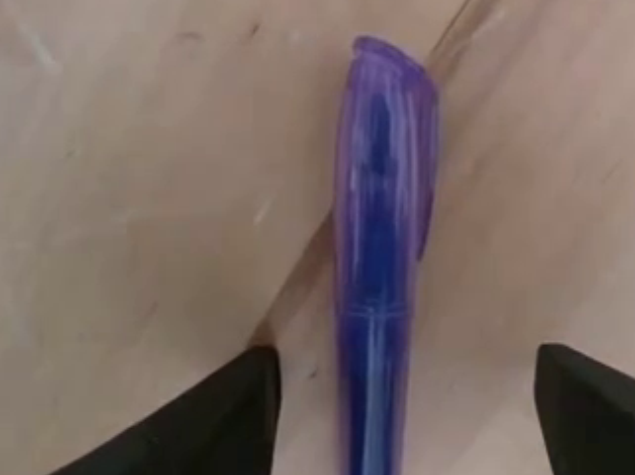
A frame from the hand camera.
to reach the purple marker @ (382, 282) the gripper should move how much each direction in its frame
6 millimeters to the left, then 22 millimeters up, then 10 millimeters back
